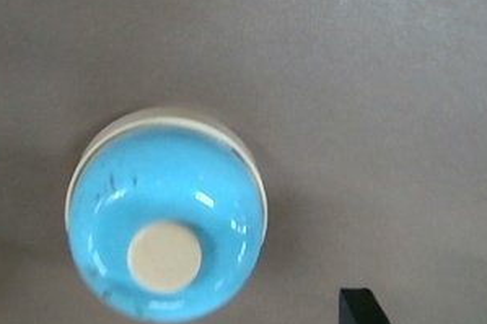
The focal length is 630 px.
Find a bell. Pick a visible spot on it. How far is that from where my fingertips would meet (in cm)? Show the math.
Where the fingertips would meet: pixel (152, 301), depth ≈ 16.4 cm
Bell: pixel (166, 218), depth ≈ 17.2 cm
Ahead = object depth - fingertip depth = 17.2 - 16.4 = 0.8 cm
Right of the fingertips ≈ 0.3 cm
Down from the fingertips ≈ -2.0 cm
Distance = √(ahead² + right² + down²) = √(0.8² + 0.3² + (-2.0)²) = 2.2 cm
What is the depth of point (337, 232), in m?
0.21
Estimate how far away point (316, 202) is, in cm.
21.0
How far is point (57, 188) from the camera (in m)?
0.21
